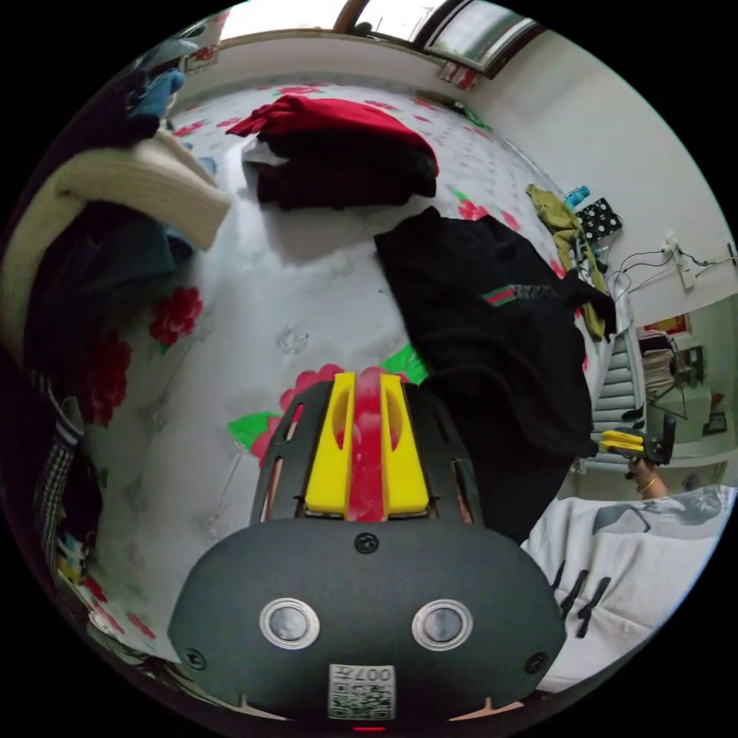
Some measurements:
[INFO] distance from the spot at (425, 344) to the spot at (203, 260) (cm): 37.0
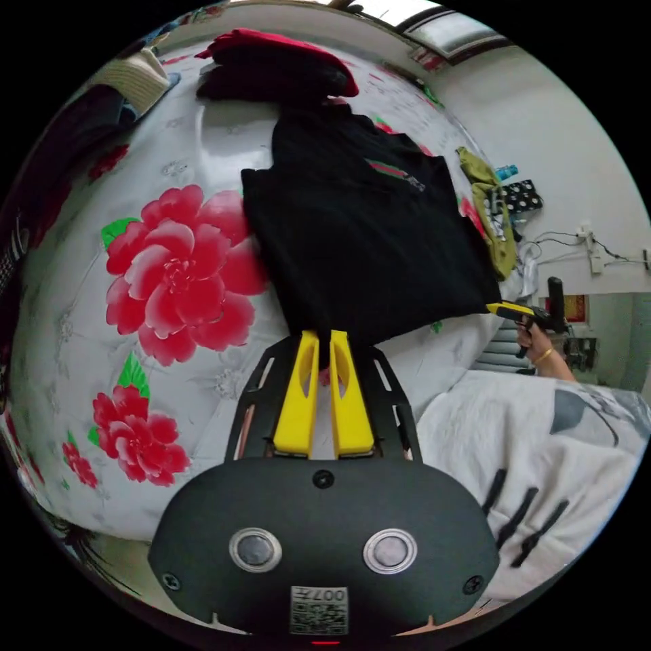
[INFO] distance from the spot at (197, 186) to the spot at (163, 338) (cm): 20.7
